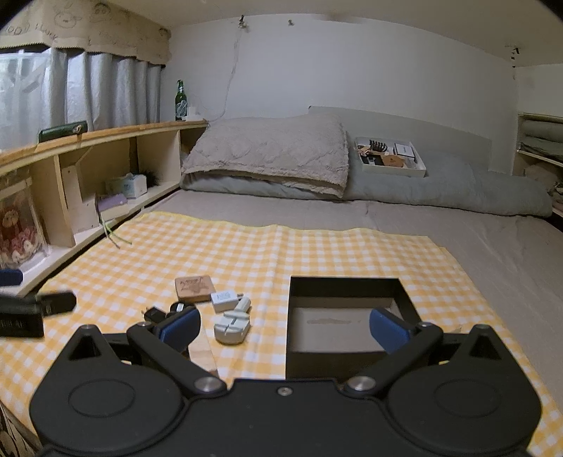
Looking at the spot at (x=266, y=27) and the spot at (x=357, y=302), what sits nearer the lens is the spot at (x=357, y=302).
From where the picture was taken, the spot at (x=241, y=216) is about 87.6 cm away.
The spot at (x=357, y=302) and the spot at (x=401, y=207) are 71.1 cm apart.
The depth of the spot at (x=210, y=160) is 101.9 cm.
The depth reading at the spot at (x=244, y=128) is 106.0 cm.
